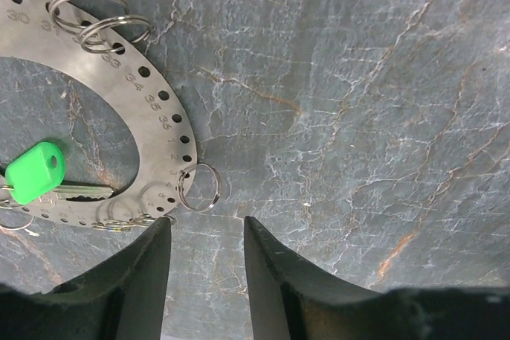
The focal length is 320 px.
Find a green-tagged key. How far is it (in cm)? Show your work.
Position in the image: (35, 172)
Opposite edges: (24, 153), (46, 191)
Size in pixels = √((46 - 24)² + (191 - 153)²) = 44 px
Physical size ≈ 2.1 cm
Distance = focal length × physical size / size in pixels = 320 × 2.1 / 44 = 15.3 cm
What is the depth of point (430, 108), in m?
0.116
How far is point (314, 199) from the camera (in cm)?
16.2
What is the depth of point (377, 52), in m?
0.103
